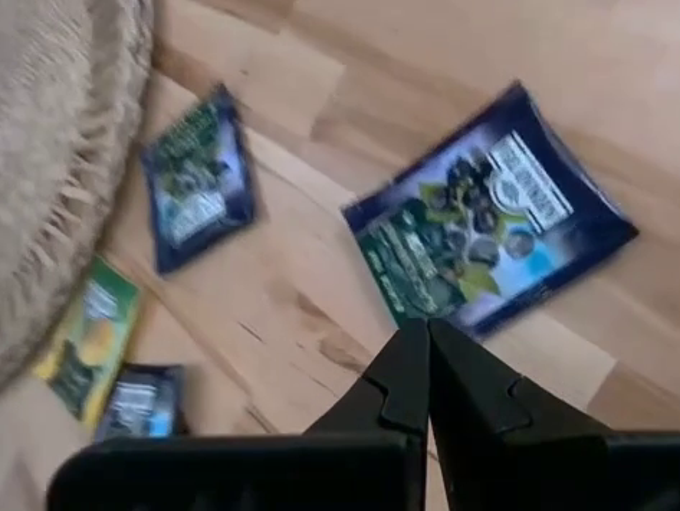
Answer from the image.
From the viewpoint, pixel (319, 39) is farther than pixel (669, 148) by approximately 3 in.
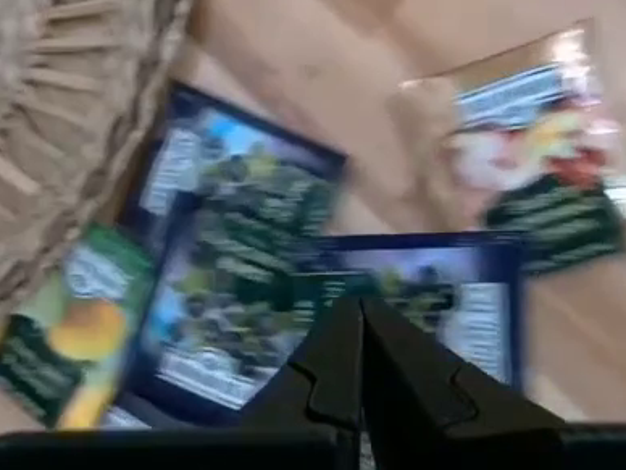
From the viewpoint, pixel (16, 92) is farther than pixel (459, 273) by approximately 2 in.
